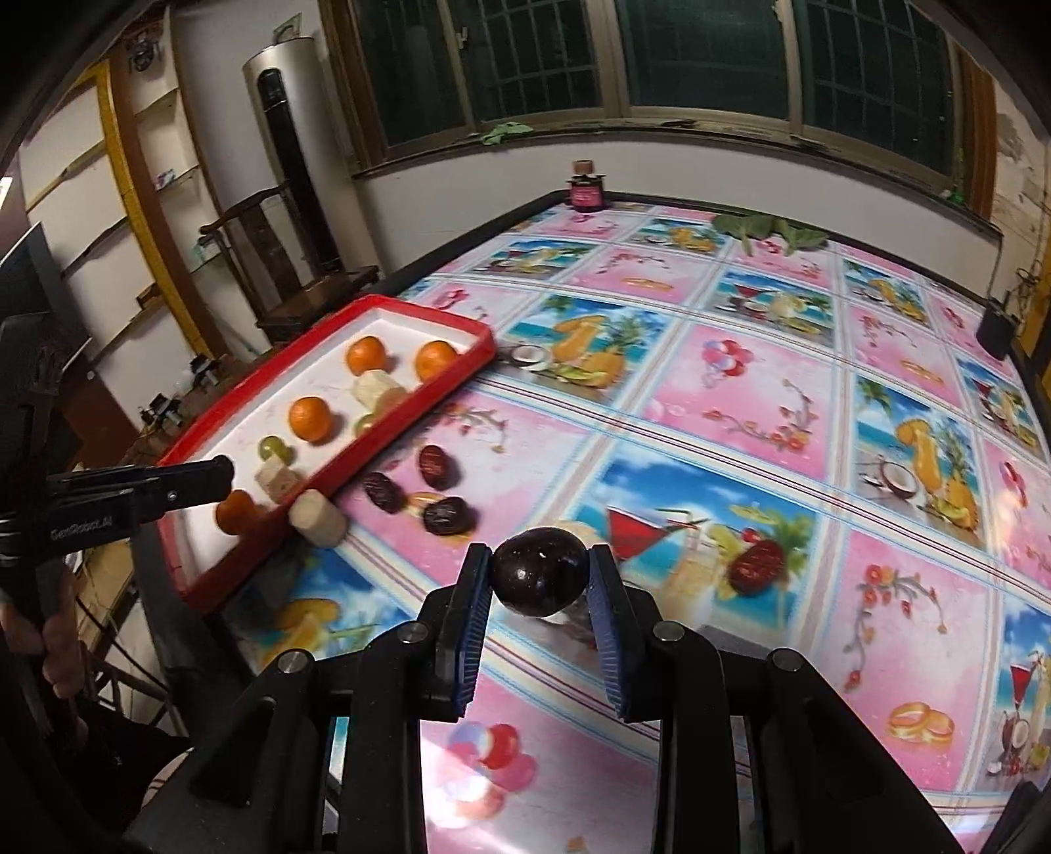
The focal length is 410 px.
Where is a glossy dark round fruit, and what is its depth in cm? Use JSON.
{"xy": [538, 567], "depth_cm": 10.8}
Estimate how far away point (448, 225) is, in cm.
163.6
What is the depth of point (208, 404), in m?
0.990
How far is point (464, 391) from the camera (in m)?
0.296
